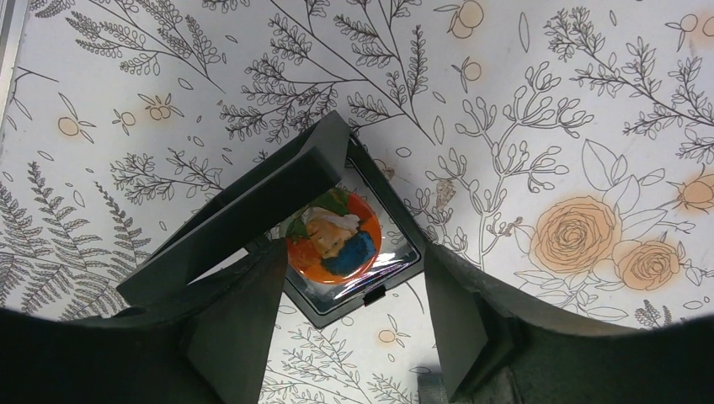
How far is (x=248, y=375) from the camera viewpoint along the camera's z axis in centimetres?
10.4

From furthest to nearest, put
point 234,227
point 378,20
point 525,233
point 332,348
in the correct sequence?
point 332,348 → point 525,233 → point 378,20 → point 234,227

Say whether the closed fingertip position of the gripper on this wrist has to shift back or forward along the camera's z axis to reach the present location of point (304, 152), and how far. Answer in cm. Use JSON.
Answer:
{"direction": "back", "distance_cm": 6.4}

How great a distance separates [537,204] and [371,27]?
103 millimetres

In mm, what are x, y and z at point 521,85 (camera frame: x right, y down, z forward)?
(65, -48, 143)

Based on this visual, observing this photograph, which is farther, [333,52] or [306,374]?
[306,374]

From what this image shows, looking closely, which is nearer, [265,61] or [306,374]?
[265,61]

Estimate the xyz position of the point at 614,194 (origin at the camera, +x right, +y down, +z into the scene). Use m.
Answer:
(0.112, -0.005, 0.157)

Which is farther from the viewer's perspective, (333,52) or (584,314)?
(584,314)

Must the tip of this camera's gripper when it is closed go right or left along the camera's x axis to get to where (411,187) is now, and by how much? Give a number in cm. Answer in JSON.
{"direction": "right", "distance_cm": 2.5}

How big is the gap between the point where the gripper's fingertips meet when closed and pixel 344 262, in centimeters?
0.8

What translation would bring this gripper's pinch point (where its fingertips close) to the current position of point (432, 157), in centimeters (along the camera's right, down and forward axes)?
(3.3, -3.9, 0.5)

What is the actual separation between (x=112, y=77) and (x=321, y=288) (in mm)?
126

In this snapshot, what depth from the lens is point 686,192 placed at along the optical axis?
0.16 metres

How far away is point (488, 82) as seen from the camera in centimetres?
14.3

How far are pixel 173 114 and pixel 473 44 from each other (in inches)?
4.94

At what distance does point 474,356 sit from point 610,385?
0.04 metres

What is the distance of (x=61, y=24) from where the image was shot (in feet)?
0.46

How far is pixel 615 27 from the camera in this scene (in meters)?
0.14

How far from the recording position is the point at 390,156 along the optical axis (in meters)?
0.15

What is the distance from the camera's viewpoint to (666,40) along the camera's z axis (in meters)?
0.14

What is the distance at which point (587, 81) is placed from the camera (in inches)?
5.57

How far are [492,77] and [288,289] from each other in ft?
0.42

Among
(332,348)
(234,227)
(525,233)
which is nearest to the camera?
(234,227)

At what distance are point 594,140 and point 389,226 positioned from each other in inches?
3.66

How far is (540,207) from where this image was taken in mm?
161

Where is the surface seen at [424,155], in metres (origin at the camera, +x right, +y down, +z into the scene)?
(0.028, -0.022, 0.154)
